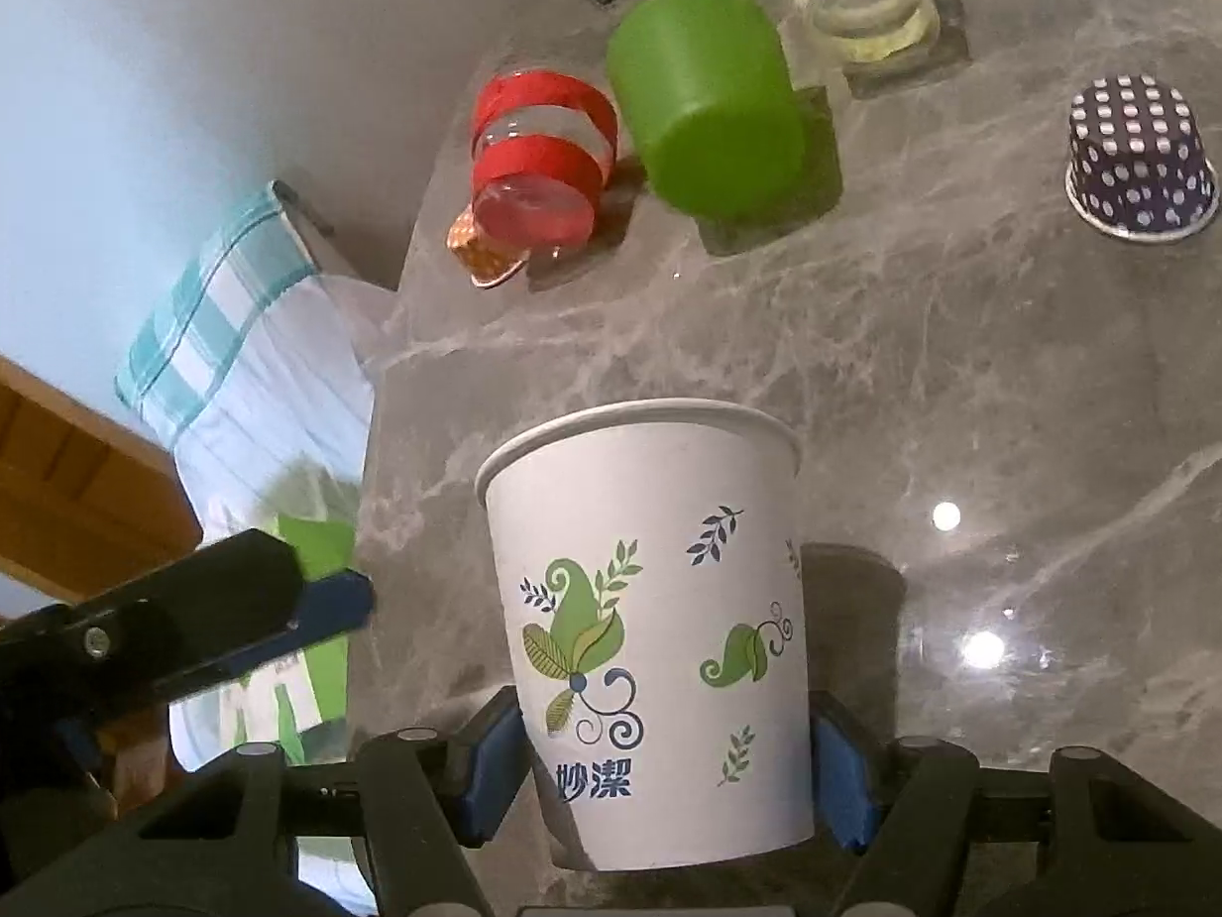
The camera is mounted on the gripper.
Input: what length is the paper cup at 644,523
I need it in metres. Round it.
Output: ~0.07 m.
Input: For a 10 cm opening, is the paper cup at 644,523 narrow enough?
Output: Yes.
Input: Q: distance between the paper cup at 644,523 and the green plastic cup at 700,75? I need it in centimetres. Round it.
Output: ~18 cm.
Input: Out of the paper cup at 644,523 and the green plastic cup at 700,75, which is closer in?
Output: The paper cup.
